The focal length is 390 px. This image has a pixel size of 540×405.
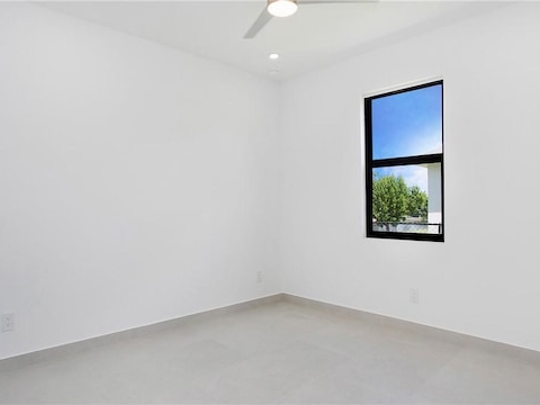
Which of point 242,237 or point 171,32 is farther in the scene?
point 242,237

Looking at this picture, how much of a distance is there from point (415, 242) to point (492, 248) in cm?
61

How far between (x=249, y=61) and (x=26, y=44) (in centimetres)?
202

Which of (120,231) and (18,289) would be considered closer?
(18,289)

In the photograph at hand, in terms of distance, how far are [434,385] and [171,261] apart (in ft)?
7.49

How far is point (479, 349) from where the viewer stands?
3072 millimetres

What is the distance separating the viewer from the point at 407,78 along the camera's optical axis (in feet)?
11.7

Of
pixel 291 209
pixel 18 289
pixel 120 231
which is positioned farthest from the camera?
pixel 291 209

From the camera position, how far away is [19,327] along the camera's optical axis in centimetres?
262

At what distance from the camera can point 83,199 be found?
2.96m

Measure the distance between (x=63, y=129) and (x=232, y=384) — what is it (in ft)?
7.20

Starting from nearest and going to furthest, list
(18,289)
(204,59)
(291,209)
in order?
(18,289) → (204,59) → (291,209)

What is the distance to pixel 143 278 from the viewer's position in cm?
333

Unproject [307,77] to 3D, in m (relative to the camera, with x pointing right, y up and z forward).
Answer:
(0.41, 1.40, 4.36)

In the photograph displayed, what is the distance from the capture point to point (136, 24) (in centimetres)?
309

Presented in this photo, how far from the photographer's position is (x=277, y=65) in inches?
162

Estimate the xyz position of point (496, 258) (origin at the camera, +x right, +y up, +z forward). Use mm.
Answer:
(1697, -418, 3032)

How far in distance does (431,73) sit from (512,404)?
8.20 feet

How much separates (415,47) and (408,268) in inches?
76.4

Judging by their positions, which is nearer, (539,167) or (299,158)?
(539,167)

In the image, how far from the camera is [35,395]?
7.23 ft

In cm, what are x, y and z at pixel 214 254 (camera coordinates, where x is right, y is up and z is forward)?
(-57, -53, 393)

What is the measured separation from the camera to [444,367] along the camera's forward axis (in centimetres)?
273
